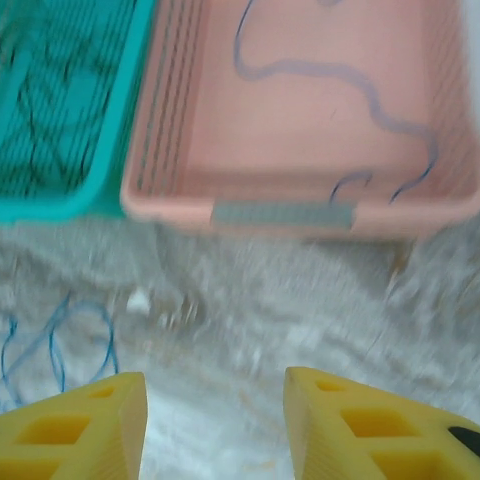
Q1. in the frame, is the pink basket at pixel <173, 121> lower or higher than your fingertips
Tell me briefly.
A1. In the frame, the pink basket at pixel <173, 121> appears higher than the fingertips.

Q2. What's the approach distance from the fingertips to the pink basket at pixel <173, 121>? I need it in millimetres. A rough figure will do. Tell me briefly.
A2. 260 mm along the approach axis.

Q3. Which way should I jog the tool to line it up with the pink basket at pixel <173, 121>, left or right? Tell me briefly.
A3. Left, that's it.

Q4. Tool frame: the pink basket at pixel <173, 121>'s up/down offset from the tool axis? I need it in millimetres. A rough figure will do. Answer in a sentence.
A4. That's 24 mm up, gripper frame.

